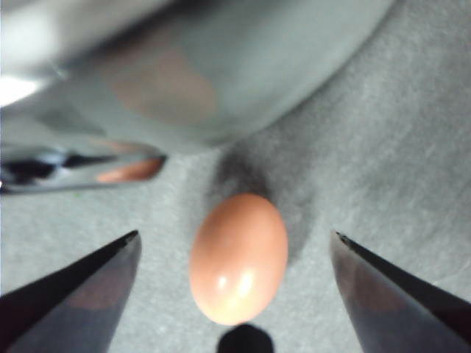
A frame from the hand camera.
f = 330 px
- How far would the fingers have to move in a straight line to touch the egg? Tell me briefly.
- The gap is 0.8cm.
